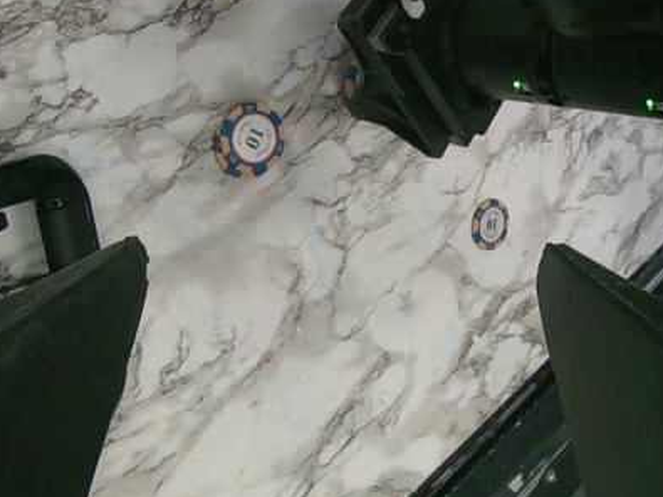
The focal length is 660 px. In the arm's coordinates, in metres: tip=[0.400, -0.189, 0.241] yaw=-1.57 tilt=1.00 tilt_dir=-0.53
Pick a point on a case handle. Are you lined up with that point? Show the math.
Case handle: at (46, 207)
Where the gripper would land, going straight down: (87, 198)
Error right in the picture ≈ -0.020 m
Error up in the picture ≈ -0.003 m
Picture right, in the arm's axes = (cos(yaw), sin(yaw)) = (cos(-1.57), sin(-1.57)) = (0.001, -1.000)
Picture up, in the arm's axes = (-sin(yaw), cos(yaw)) = (1.000, 0.001)
Move = error right × picture right + error up × picture up = -0.020 × (0.001, -1.000) + (-0.003) × (1.000, 0.001) = (-0.003, 0.020) m
Goal = tip + move = (0.400, -0.189) + (-0.003, 0.020) = (0.397, -0.169) m
Length of the move = √((-0.003)² + 0.020²) = 0.02022 m
Lined up (within 0.02 m)? 0.02022 ≥ 0.02, so no
